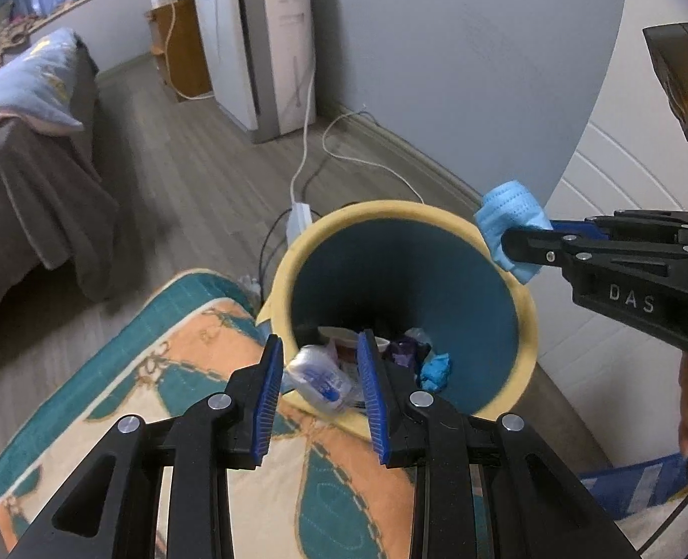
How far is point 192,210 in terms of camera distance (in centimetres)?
69.5

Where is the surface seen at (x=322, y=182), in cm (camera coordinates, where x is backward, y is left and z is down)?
(-75.6, 5.2, -24.5)

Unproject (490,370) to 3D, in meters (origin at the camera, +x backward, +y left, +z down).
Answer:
(-0.302, -0.162, 0.100)

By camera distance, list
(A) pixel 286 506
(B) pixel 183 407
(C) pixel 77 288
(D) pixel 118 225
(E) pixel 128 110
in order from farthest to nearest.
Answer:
(E) pixel 128 110 > (D) pixel 118 225 > (C) pixel 77 288 > (B) pixel 183 407 > (A) pixel 286 506

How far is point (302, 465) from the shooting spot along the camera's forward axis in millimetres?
213

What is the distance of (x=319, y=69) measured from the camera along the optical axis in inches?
32.55

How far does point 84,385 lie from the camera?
0.22 meters

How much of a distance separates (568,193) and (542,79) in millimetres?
236

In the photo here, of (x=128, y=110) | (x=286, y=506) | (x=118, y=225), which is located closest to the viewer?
(x=286, y=506)

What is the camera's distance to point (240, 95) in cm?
74.8

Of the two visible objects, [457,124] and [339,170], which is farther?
[339,170]

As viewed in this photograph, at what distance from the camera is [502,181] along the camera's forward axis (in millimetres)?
571

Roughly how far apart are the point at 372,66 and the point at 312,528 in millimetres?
897

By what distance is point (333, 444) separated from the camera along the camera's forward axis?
22.3cm

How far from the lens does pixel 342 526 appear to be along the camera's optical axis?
0.18m

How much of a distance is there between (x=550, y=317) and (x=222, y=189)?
79.3 cm

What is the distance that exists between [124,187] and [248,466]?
101.6cm

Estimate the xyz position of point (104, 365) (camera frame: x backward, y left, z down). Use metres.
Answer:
(-0.237, 0.243, 0.093)

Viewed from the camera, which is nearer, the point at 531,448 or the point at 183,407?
the point at 531,448

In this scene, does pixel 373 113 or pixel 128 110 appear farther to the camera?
pixel 128 110

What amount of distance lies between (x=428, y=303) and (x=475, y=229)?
14.3cm

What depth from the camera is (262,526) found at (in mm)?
184

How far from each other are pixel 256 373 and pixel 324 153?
0.84 m
